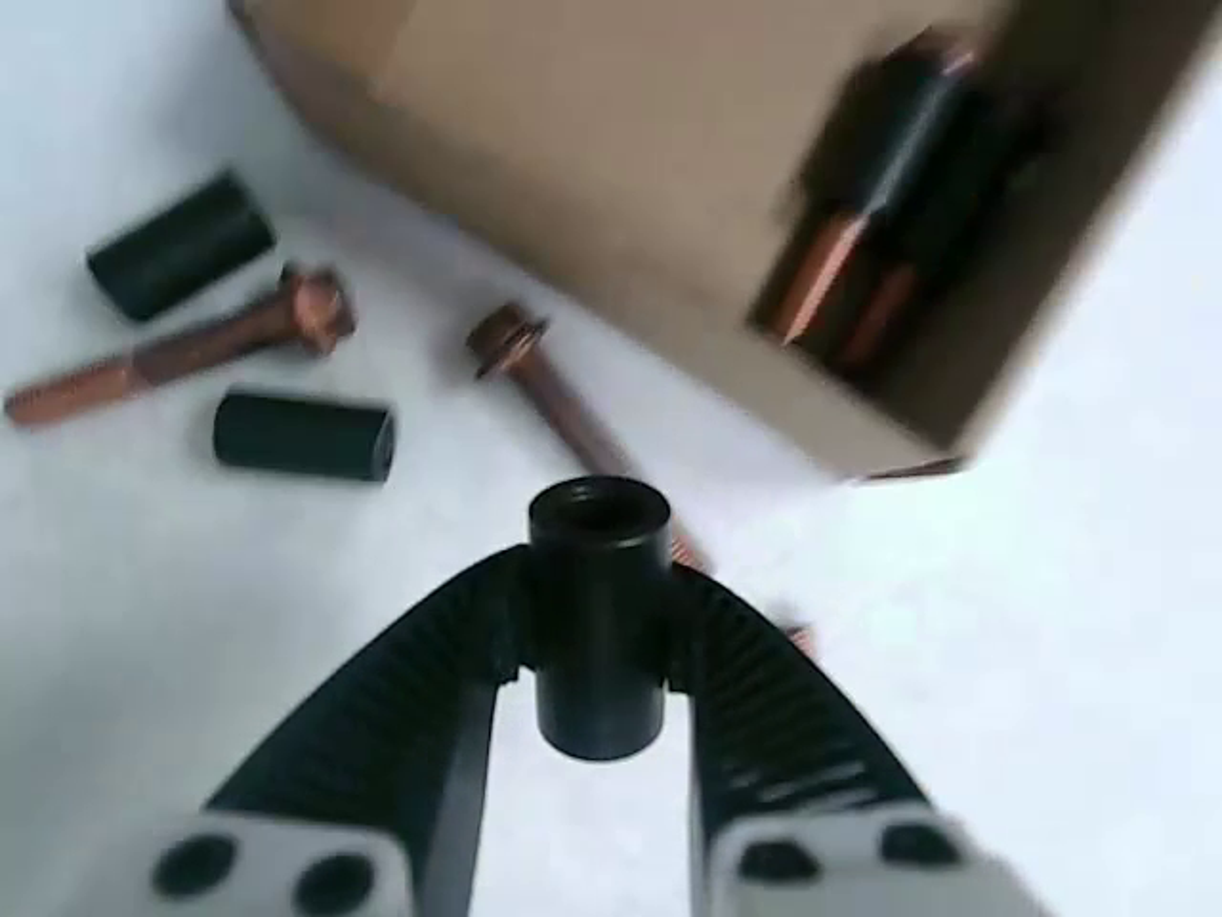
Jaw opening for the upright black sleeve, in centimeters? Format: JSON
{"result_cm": 2.1}

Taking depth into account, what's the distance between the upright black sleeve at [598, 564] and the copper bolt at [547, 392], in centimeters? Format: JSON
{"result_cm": 7.3}

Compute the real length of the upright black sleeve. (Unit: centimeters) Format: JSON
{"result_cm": 4.4}

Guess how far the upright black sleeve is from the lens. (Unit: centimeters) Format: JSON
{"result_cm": 11.7}

